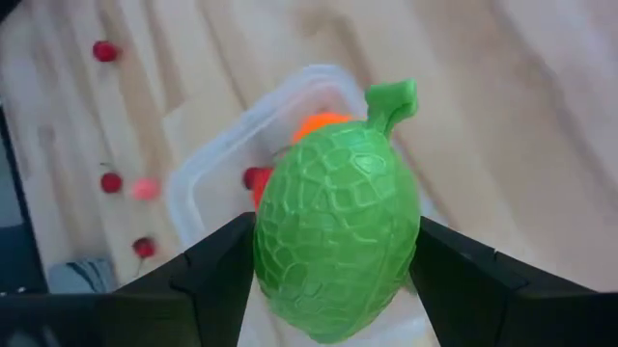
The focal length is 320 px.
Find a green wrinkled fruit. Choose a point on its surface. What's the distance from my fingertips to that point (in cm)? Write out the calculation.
Where the fingertips would meet: pixel (338, 226), depth ≈ 10.9 cm
Green wrinkled fruit: pixel (338, 223), depth ≈ 7.7 cm
Forward = object depth − fingertip depth = 7.7 − 10.9 = -3.2 cm
Right of the fingertips ≈ -0.3 cm
Down from the fingertips ≈ -0.6 cm
Straight-line distance = √(forward² + right² + down²) = √((-3.2)² + (-0.3)² + (-0.6)²) = 3.3 cm
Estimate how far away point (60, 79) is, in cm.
41.3
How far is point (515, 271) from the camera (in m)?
0.07
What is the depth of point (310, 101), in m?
0.27
